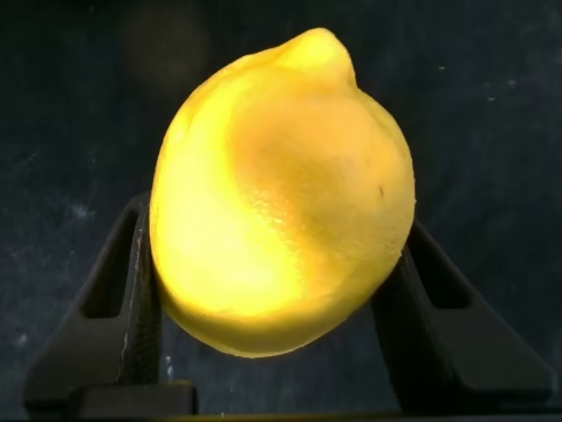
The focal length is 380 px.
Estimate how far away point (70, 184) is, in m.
0.132
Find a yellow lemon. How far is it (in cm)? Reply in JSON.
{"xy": [282, 186], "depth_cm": 7.3}
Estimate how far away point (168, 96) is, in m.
0.134
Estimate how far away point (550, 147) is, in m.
0.173
